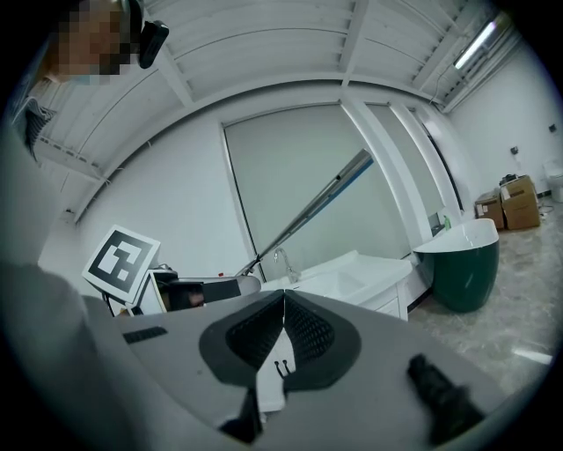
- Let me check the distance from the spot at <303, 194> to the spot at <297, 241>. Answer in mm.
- 435 millimetres
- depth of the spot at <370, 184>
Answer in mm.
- 1224 millimetres
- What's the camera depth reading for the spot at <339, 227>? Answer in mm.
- 1163 millimetres
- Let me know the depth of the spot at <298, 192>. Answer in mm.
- 1196 millimetres
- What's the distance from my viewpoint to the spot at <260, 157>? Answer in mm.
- 1236 millimetres
